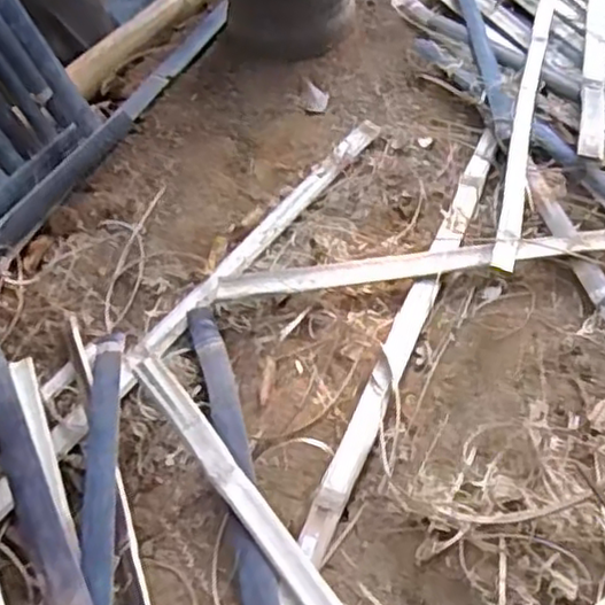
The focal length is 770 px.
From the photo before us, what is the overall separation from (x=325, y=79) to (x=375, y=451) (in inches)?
28.81

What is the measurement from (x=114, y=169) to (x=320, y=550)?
0.726 m

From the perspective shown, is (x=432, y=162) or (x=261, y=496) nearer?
(x=261, y=496)

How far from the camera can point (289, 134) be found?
128.0 centimetres

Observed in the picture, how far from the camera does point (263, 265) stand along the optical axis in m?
1.083

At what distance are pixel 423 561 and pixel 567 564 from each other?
0.458ft

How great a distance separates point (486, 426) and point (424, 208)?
0.383 metres

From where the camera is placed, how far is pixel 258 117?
132.1 centimetres

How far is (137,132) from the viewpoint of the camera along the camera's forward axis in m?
1.295

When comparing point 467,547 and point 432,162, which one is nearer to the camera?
point 467,547

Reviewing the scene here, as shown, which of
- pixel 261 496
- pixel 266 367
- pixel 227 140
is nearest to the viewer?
pixel 261 496

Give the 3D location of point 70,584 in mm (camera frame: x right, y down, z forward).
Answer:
(-217, 265, 772)

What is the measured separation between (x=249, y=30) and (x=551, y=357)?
0.864 metres

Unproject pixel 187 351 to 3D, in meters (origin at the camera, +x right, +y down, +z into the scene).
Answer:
(-0.145, 0.061, 1.005)

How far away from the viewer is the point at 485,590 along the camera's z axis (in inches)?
28.55

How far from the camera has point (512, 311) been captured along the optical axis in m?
0.971

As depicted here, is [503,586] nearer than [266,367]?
Yes

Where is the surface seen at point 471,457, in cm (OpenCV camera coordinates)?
(17.9, 16.3, 81.7)

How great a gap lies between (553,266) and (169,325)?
52.4 cm

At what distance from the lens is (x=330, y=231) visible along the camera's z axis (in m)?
1.115

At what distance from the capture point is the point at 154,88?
136.9 cm

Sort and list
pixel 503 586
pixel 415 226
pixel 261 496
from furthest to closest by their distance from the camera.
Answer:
1. pixel 415 226
2. pixel 261 496
3. pixel 503 586

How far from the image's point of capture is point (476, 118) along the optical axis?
121.0 cm
